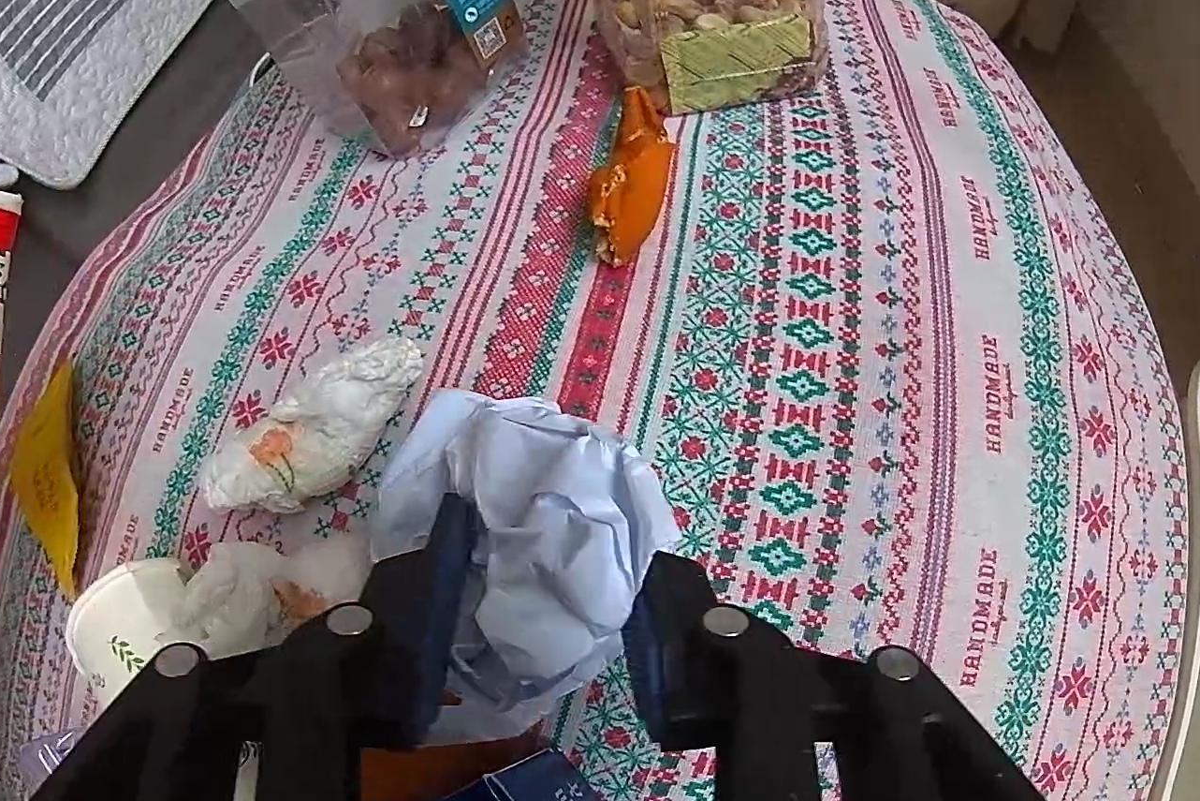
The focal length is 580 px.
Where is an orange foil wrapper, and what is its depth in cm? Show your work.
Position in the image: (631, 182)
Endpoints: (600, 166), (667, 191)
Size in the image = sqrt((667 - 600)**2 + (191 - 166)**2) = 72 px
Physical size ~ 2.6 cm
Depth = focal length * physical size / size in the image = 580 * 2.6 / 72 = 20.9 cm
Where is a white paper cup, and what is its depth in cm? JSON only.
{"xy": [116, 627], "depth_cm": 12.6}
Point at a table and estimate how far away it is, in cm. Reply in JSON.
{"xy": [916, 322], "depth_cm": 16.4}
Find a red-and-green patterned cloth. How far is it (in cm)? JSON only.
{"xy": [870, 322], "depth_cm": 16.9}
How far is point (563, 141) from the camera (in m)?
0.231
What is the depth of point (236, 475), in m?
0.167
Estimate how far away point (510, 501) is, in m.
0.106
